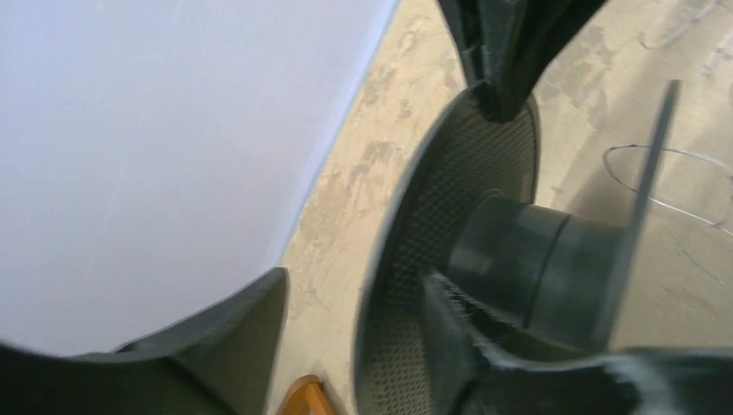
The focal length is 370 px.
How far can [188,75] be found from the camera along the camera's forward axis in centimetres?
45.5

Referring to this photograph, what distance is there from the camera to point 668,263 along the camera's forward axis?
0.23 meters

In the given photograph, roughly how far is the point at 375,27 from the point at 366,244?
0.33 m

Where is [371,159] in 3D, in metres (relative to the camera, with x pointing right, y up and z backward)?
(-0.001, 0.066, -0.477)

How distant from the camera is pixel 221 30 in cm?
45.2

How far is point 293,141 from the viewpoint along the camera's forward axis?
22.13 inches

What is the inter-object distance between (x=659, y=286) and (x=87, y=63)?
1.836 ft

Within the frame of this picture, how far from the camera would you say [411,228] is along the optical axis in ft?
0.46

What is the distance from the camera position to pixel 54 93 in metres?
0.40

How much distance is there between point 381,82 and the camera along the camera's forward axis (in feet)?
1.63

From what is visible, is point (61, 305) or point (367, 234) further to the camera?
point (61, 305)

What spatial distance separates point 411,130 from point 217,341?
38.4cm

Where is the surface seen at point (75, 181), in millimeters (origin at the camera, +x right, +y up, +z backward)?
(-356, 35, -441)

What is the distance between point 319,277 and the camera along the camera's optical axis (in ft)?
1.65

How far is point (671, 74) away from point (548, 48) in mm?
171

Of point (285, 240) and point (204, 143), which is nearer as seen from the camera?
point (204, 143)

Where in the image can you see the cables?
(702, 156)

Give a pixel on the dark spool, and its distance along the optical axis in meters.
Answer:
[432, 216], 0.150 meters

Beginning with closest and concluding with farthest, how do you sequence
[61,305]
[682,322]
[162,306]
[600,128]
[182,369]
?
1. [182,369]
2. [682,322]
3. [600,128]
4. [61,305]
5. [162,306]
